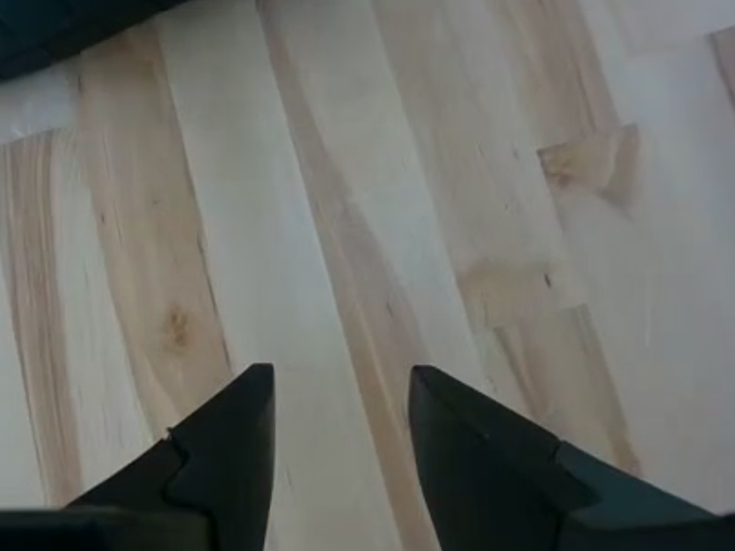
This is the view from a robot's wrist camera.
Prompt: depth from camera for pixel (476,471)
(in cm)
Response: 7.8 cm.

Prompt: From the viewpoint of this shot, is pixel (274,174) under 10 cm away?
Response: No.

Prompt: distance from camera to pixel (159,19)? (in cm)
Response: 24.0 cm.

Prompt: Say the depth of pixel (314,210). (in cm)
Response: 22.9 cm.

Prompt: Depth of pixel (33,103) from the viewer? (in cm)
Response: 23.5 cm.

